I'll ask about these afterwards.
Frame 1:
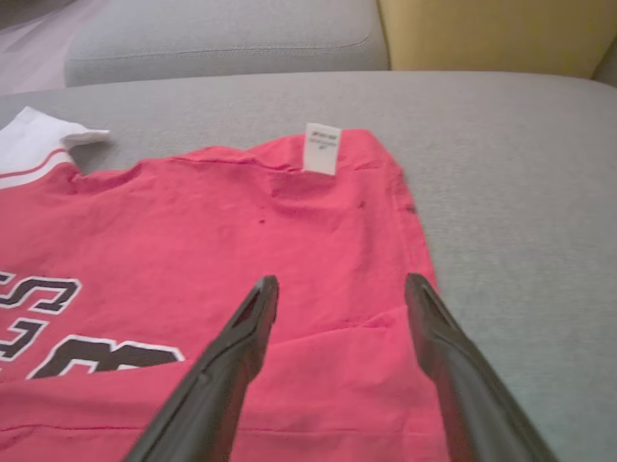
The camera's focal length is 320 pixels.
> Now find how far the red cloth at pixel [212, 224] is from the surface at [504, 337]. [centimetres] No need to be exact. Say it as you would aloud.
twenty centimetres
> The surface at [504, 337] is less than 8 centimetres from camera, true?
nope
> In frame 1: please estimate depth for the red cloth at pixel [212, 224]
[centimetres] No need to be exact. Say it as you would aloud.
twenty-two centimetres
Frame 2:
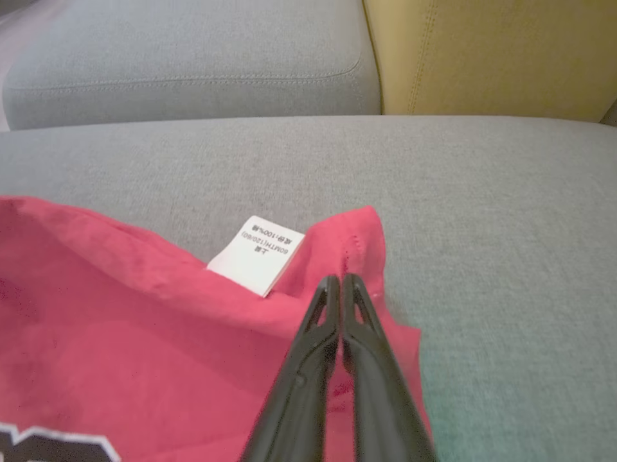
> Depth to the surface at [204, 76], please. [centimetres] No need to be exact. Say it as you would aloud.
forty-five centimetres
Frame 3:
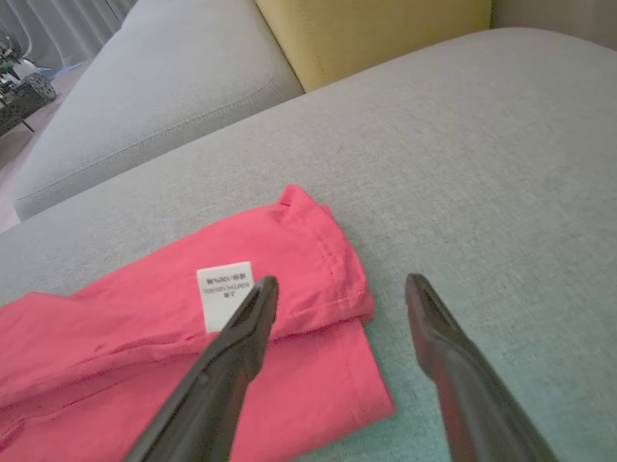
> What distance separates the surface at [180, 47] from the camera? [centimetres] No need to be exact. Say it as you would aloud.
seventy-eight centimetres
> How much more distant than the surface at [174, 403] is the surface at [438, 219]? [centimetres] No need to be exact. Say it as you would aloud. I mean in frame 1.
sixteen centimetres
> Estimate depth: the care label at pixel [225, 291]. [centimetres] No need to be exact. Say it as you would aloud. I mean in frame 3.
sixteen centimetres
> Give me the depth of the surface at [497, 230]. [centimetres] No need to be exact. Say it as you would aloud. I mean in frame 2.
twenty-four centimetres
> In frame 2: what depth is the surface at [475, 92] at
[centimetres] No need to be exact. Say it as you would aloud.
thirty-nine centimetres
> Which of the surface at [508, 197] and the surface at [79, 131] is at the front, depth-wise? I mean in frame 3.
the surface at [508, 197]
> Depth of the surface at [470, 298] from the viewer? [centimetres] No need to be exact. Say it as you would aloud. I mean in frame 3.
seventeen centimetres
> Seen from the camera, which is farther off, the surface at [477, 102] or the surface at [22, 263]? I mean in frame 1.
the surface at [477, 102]
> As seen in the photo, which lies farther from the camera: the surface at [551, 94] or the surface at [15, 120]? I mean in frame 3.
the surface at [15, 120]
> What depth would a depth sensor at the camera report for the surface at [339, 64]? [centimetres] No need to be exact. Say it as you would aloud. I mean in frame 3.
forty-eight centimetres
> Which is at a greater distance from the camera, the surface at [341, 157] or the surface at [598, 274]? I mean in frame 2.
the surface at [341, 157]
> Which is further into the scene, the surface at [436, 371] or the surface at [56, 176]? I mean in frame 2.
the surface at [56, 176]
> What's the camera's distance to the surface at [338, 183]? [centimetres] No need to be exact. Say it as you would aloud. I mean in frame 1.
twenty-three centimetres
